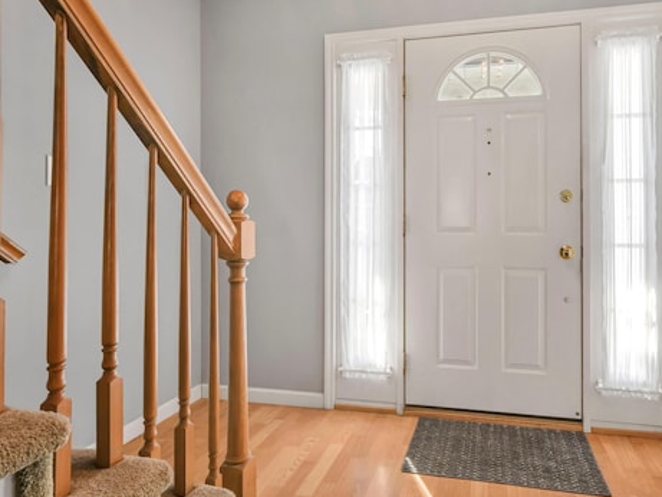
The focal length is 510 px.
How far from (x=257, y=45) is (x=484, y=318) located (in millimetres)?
2162

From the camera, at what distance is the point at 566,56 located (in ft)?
8.57

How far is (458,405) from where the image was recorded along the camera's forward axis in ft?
9.59

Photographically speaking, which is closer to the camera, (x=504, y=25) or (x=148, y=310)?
(x=148, y=310)

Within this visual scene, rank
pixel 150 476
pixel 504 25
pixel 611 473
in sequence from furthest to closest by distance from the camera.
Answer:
pixel 504 25 > pixel 611 473 > pixel 150 476

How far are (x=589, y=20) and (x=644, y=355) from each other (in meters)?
1.79

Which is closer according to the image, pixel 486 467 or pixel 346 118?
pixel 486 467

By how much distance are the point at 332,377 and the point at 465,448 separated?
0.91 m

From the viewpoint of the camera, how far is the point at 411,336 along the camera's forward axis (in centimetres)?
298

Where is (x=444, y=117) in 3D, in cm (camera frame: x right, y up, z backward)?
(66, 76, -284)

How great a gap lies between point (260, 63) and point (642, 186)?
2.32 meters

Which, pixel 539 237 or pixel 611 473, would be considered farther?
pixel 539 237

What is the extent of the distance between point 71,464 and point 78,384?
1473mm

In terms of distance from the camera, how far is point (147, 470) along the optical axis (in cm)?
114

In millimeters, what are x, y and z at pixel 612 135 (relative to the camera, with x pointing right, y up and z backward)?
(1493, 597, -2547)

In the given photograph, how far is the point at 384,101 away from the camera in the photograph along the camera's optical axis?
9.55ft

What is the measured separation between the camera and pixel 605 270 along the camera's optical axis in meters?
2.60

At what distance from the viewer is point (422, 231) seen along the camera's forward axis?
2.92 metres

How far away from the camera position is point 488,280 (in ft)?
9.25

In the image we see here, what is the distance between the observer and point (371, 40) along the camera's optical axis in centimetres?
291

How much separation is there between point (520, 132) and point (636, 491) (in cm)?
178

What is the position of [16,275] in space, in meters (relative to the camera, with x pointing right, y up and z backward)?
(-1.22, -0.10, -2.08)

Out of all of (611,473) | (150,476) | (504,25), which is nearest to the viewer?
(150,476)
